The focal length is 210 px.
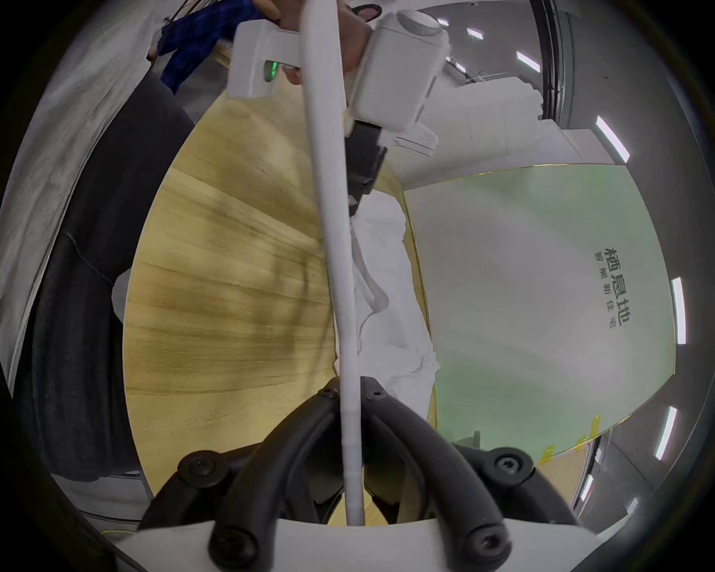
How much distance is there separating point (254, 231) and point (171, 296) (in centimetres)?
9.3

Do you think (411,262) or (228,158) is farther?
(411,262)

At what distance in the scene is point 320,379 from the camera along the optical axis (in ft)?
0.691

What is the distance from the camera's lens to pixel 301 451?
2.10 inches

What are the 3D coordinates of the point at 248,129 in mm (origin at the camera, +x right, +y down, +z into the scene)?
(-119, -172, 169)

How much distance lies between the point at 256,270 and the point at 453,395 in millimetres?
699

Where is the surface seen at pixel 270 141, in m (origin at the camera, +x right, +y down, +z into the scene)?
(-0.103, -0.171, 0.197)

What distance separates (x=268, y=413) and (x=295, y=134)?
338 mm

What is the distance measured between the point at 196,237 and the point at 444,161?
0.896 meters

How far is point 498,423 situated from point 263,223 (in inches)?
32.53

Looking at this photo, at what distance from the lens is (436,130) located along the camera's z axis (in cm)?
58.1

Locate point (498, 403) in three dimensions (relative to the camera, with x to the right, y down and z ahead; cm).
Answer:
(46.2, 38.5, 52.5)

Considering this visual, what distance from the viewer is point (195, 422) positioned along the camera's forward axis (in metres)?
0.094

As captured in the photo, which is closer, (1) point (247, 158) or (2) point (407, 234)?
(1) point (247, 158)

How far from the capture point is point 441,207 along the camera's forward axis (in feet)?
2.425

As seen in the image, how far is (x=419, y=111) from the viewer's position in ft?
0.422

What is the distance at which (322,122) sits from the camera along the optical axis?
1.88 inches

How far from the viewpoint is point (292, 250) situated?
0.210 meters

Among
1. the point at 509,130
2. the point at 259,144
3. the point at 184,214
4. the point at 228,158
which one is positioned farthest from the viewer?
the point at 509,130

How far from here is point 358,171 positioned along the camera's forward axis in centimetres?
17.7

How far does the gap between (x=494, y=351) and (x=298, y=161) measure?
0.723 meters

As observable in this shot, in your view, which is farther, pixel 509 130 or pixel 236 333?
pixel 509 130

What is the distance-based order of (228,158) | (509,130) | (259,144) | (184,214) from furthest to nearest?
(509,130) → (259,144) → (228,158) → (184,214)
